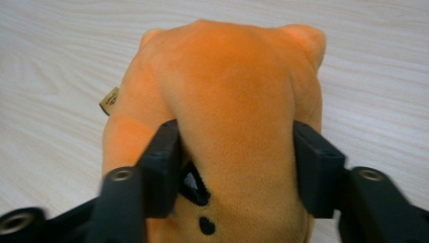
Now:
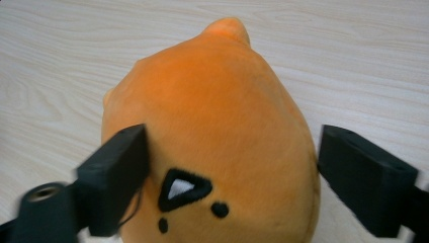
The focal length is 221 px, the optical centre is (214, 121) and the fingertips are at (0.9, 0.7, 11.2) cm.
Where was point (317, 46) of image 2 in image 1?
[330, 25]
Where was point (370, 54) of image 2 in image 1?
[387, 35]
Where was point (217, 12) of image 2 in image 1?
out of view
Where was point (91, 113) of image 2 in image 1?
[89, 88]
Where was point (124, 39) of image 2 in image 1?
[127, 13]
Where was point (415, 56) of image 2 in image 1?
out of view
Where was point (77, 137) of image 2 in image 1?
[73, 111]
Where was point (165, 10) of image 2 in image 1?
out of view
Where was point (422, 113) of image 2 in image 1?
out of view
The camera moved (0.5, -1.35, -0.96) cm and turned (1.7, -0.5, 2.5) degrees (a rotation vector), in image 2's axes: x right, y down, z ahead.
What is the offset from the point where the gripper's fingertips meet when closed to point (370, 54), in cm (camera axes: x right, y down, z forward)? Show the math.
In image 1: (387, 35)
Lens distortion: small
Corrected for the turn = (387, 35) rotated by (-1.7, 0.5, -2.5) degrees = (384, 34)
Disparity in y = 34 - 54 = -20 px
Pixels from centre = 34 - 121 = -87 px
Depth = (focal length · move down - pixels from centre · move ahead) / disparity = (221 · (-1.35) - (-87) · (-0.96)) / (-20) = (-298.35 - 83.52) / (-20) = -381.87 / (-20) = 19.1 cm
Right of the camera ≈ 13.7 cm
Down from the camera ≈ -5.9 cm
From the fingertips = (right, down, depth) - fingertips = (13.7, -5.9, 19.1) - (0.9, 0.7, 11.2) = (12.8, -6.6, 7.9) cm
If I closed now, would that point be between the fingertips? no
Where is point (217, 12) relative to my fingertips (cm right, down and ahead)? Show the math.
In image 1: out of view, so can't triangulate
Estimated depth ≈ 26.2 cm
Right of the camera = (x - centre x) · depth / focal length = (217 - 214) · 26.2 / 221 = 0.4 cm
Down from the camera = (y - centre y) · depth / focal length = (12 - 121) · 26.2 / 221 = -12.9 cm
From the fingertips = (right, down, depth) - fingertips = (0.4, -12.9, 26.2) - (0.9, 0.7, 11.2) = (-0.5, -13.6, 15.0) cm
If I closed now, would that point be between the fingertips? no
